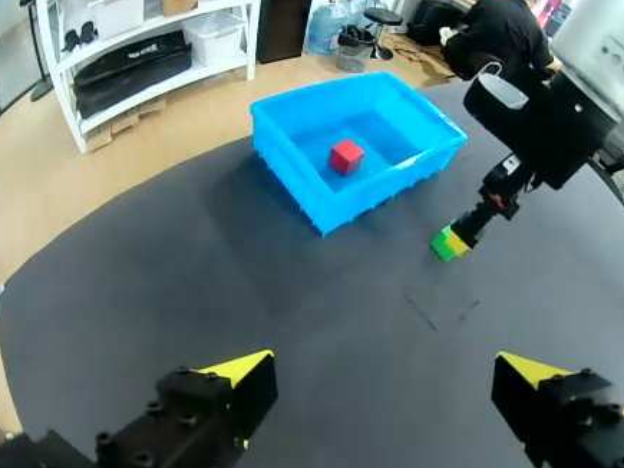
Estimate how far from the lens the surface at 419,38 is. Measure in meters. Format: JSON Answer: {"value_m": 2.288}
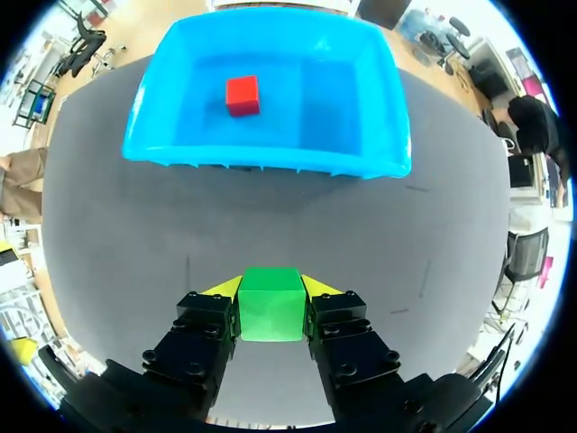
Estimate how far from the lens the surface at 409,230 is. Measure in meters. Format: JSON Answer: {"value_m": 0.187}
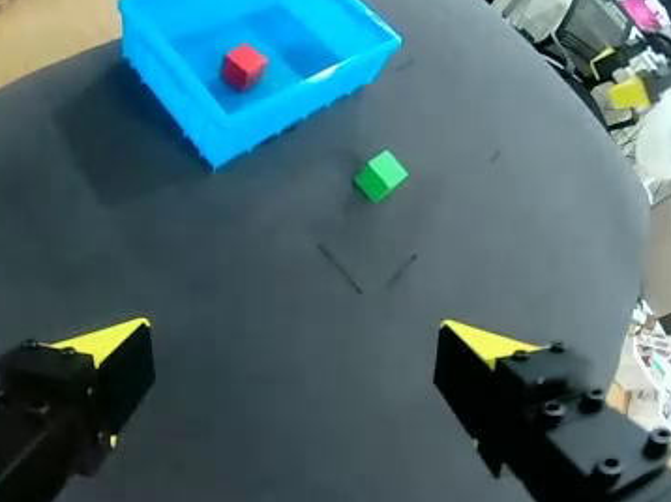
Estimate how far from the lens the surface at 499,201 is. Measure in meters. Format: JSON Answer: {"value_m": 0.423}
